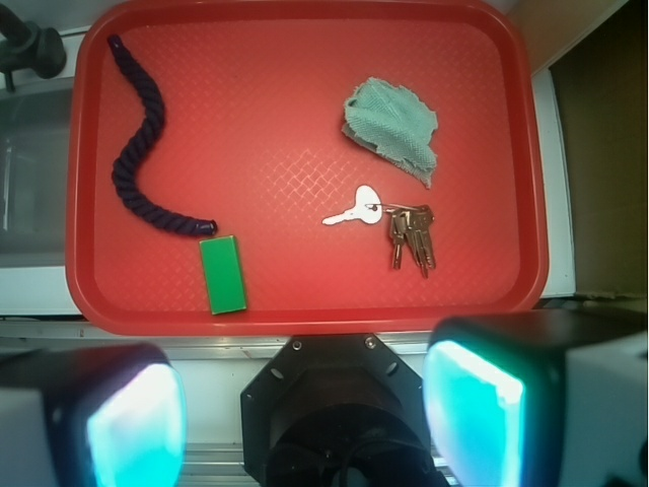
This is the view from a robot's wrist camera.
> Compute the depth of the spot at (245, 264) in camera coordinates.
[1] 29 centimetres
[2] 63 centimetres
[1]
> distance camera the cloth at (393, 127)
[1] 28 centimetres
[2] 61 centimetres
[1]
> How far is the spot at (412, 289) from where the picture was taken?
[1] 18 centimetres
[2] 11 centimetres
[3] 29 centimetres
[3]
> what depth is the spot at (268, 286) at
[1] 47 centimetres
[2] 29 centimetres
[2]
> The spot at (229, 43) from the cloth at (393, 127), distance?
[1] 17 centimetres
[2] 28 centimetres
[1]
